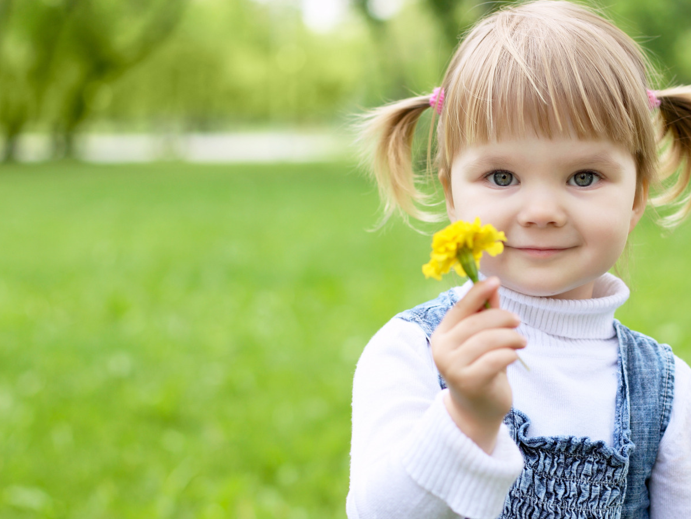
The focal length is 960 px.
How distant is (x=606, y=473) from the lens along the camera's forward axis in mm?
1400

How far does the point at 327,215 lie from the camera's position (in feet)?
35.7

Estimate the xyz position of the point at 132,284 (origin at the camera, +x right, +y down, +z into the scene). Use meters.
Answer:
(-1.41, 0.16, 6.51)

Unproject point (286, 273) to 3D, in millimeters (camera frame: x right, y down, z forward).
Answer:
(-408, 97, 6729)

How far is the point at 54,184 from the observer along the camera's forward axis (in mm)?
17760

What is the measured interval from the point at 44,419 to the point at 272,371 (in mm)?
1018

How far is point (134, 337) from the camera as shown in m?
5.08

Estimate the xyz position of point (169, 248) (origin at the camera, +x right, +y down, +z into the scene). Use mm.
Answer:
(-1447, -91, 8132)

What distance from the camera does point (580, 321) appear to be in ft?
4.76

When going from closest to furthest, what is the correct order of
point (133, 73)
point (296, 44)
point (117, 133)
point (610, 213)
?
point (610, 213)
point (133, 73)
point (296, 44)
point (117, 133)

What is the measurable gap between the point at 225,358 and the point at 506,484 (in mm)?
3662

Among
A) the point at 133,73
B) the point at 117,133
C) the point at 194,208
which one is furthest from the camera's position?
the point at 117,133

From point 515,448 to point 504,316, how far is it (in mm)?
182

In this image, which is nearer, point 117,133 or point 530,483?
point 530,483

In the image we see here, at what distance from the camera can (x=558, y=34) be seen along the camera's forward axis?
1367mm

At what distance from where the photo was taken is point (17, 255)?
8.06 metres

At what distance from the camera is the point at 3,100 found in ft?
92.7

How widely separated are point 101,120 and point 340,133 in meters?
56.6

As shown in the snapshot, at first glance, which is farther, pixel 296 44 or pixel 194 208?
pixel 296 44

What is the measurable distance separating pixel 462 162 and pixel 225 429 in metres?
2.62

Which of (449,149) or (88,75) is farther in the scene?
(88,75)

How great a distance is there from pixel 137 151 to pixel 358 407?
43635 millimetres

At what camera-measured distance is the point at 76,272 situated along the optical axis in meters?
7.09
